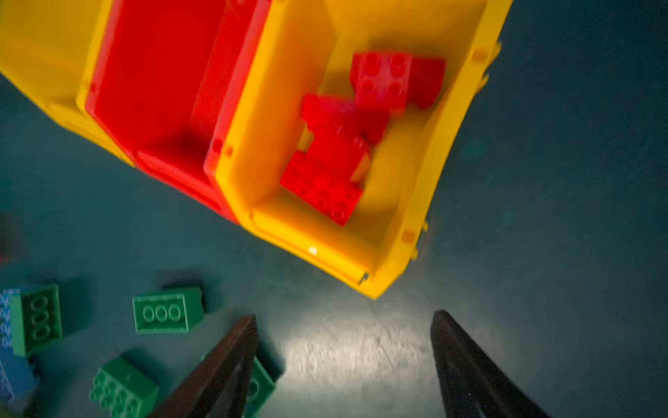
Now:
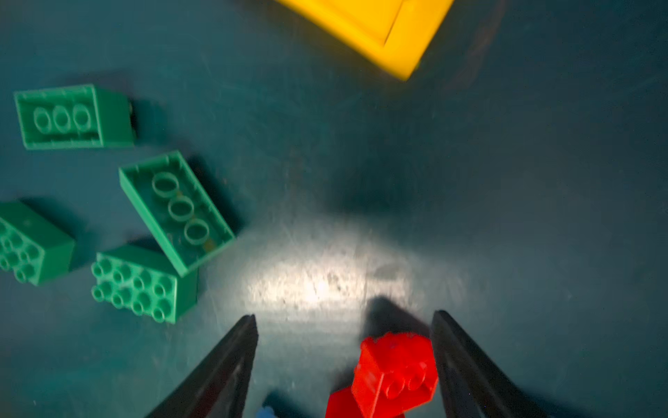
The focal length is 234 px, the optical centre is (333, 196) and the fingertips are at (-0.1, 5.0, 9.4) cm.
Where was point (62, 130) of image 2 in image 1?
[161, 319]
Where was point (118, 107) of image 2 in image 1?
[195, 299]
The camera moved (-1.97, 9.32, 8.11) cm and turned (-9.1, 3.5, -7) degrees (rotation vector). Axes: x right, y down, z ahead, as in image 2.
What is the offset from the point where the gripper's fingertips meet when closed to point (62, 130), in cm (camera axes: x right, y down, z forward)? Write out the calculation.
Same point in image 1: (161, 319)
Lens distortion: small, but non-square pixels can throw off triangulation
Estimated depth: about 14.7 cm
Right of the camera: about -17.1 cm
Down from the camera: about -3.9 cm
From the fingertips = (right, down, depth) - fingertips = (-17.1, -3.9, 14.7) - (-0.1, 5.0, 9.4) = (-17.0, -8.9, 5.3) cm
Between the fingers? no
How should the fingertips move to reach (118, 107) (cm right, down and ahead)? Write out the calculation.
Same point in image 1: (195, 299)
Lens distortion: small, but non-square pixels can throw off triangulation
Estimated depth: about 15.0 cm
Right of the camera: about -13.9 cm
Down from the camera: about -5.3 cm
From the fingertips = (right, down, depth) - fingertips = (-13.9, -5.3, 15.0) - (-0.1, 5.0, 9.4) = (-13.8, -10.3, 5.6) cm
Between the fingers? no
